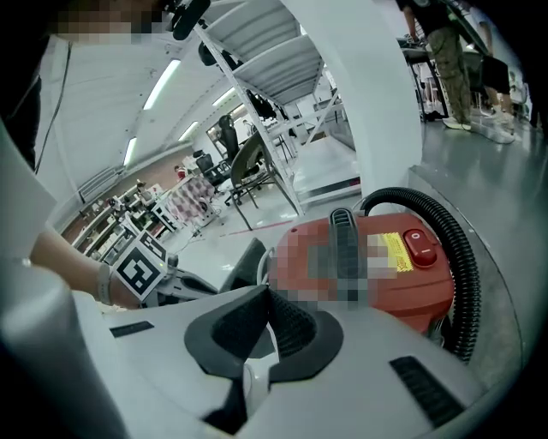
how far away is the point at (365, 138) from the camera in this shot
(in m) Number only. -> 0.390
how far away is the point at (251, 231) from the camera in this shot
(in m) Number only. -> 1.147
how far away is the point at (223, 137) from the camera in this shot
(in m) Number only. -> 1.566
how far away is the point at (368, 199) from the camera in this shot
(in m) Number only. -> 0.340
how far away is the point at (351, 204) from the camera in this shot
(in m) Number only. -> 0.802
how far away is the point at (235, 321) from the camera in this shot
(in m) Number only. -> 0.068
